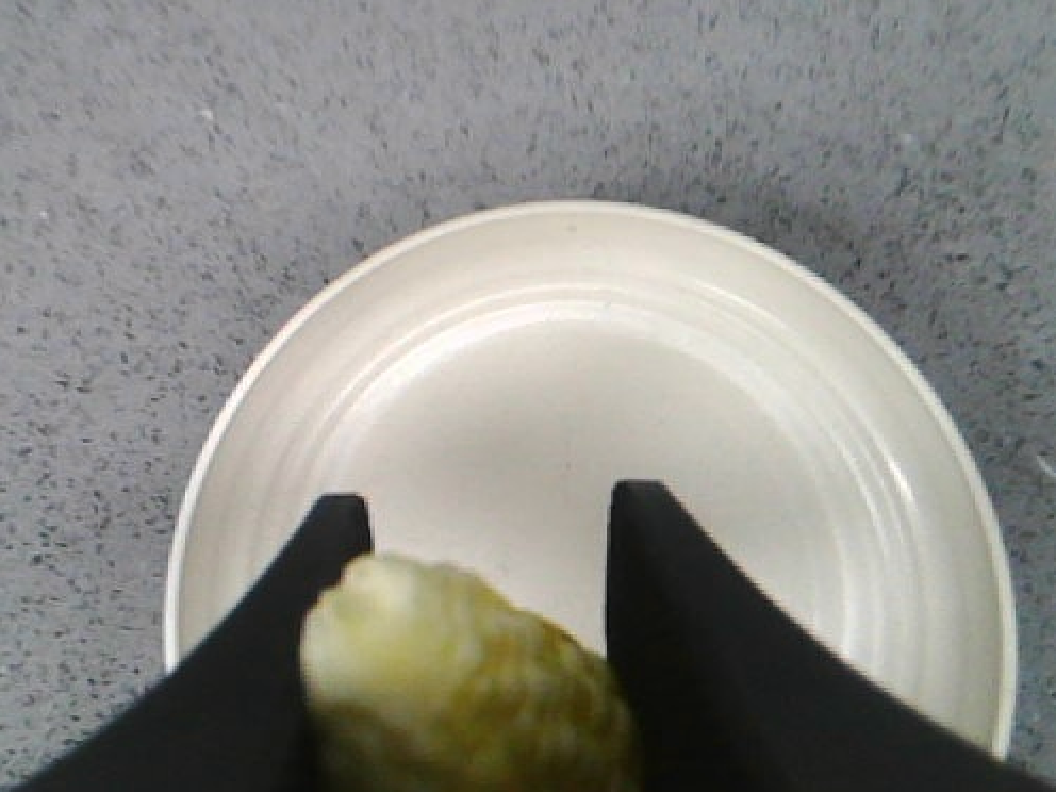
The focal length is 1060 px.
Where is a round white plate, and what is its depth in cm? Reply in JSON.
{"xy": [524, 358], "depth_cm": 28.1}
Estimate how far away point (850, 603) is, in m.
0.263
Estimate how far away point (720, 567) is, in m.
0.097
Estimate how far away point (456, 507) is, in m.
0.277
